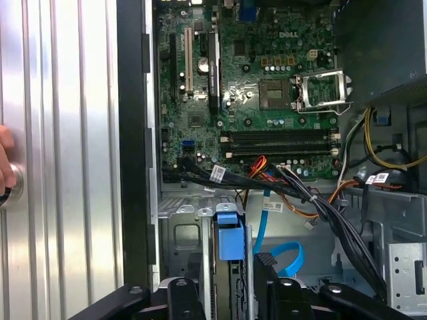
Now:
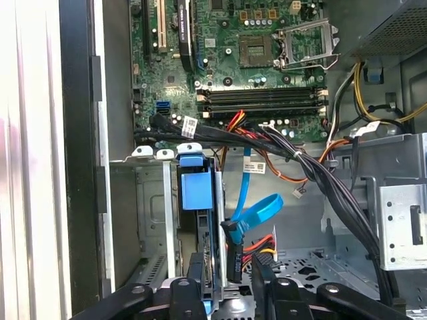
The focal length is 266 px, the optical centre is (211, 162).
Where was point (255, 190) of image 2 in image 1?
[271, 221]
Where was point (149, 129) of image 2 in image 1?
[175, 166]
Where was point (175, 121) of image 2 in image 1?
[199, 159]
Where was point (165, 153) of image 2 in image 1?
[204, 211]
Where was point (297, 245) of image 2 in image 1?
[307, 272]
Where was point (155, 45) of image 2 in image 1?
[182, 87]
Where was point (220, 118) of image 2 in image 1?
[241, 156]
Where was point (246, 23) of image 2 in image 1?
[266, 68]
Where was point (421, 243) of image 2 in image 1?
[423, 293]
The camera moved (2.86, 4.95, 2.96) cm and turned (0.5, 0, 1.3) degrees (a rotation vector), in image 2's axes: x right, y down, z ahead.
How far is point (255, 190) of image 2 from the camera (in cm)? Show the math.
In image 1: (271, 221)
Lens distortion: small
Without the rotation = (271, 221) rotated by (-0.5, 0, -1.3) degrees = (272, 222)
Shift in y = 222 - 190 = 32 px
Pixels from centre = 222 - 162 = 60 px
Depth = (focal length * move down - pixels from centre * move ahead) / shift = (266 * 4.95 - 60 * 2.96) / 32 = (1316.7 - 177.6) / 32 = 1139.1 / 32 = 35.6 cm
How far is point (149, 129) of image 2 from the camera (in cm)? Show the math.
In image 1: (175, 166)
Lens distortion: small
Without the rotation = (175, 166) rotated by (-0.5, 0, -1.3) degrees = (175, 169)
Shift in y = 169 - 129 = 40 px
Pixels from centre = 169 - 162 = 7 px
Depth = (focal length * move down - pixels from centre * move ahead) / shift = (266 * 4.95 - 7 * 2.96) / 40 = (1316.7 - 20.72) / 40 = 1295.98 / 40 = 32.4 cm
